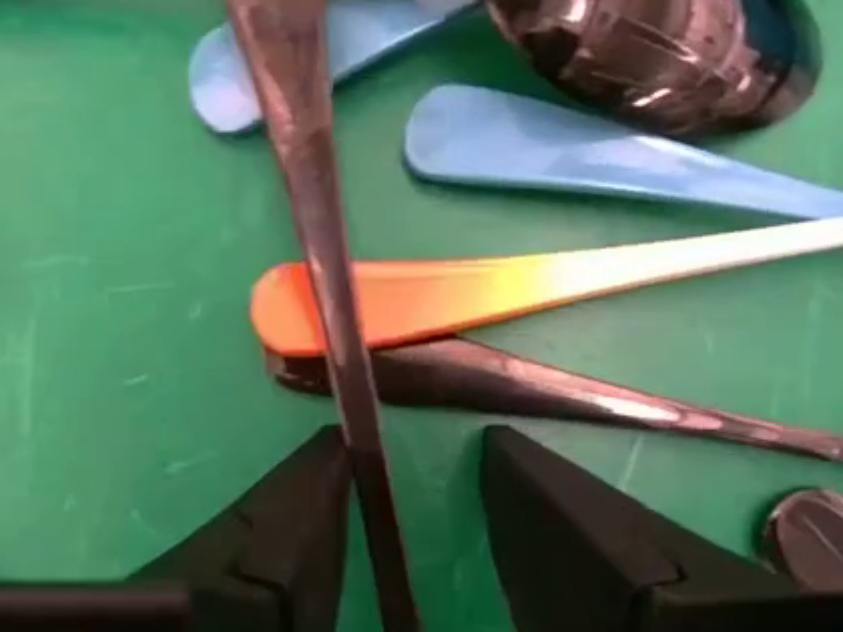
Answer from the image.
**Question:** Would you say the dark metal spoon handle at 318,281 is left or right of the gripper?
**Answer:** Left.

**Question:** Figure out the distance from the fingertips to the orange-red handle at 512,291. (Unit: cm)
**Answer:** About 3.4 centimetres.

